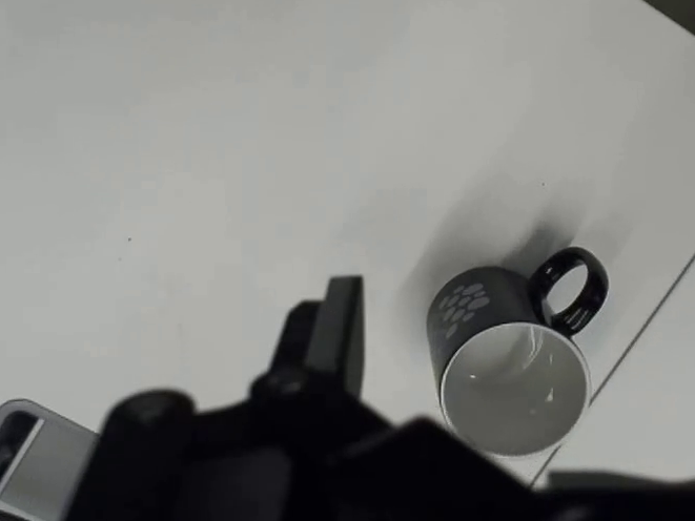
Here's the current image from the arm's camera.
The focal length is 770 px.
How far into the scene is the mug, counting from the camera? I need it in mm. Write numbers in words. four hundred forty-four millimetres
